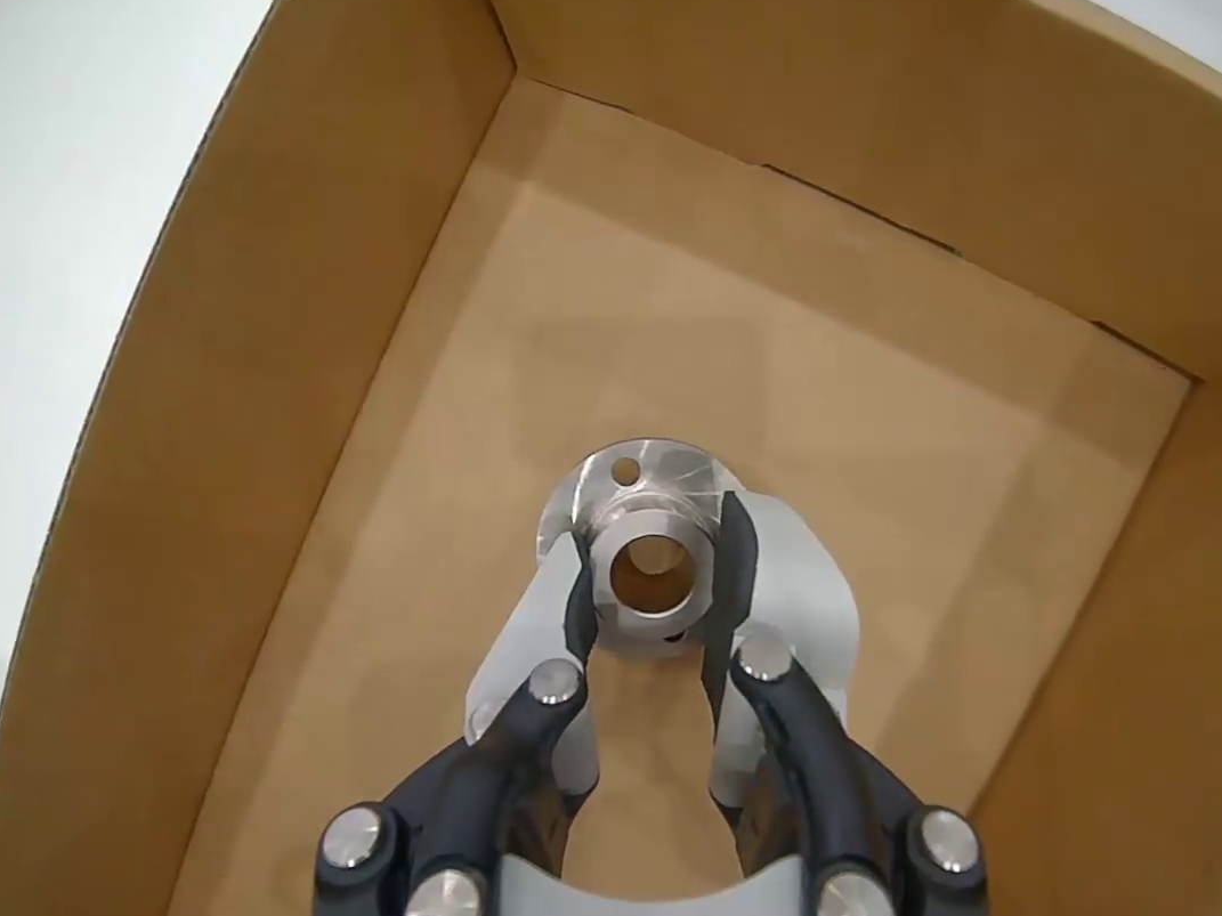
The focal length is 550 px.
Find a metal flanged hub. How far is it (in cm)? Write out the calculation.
Position in the image: (642, 502)
Edge pixels: (603, 644), (657, 439)
Size in the image = sqrt((657 - 603)^2 + (644 - 439)^2) = 212 px
Actual size ≈ 5.0 cm
Distance = focal length * actual size / size in the image = 550 * 5.0 / 212 = 13.0 cm
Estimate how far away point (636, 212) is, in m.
0.143
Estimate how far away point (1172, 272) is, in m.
0.109
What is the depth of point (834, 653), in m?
0.091
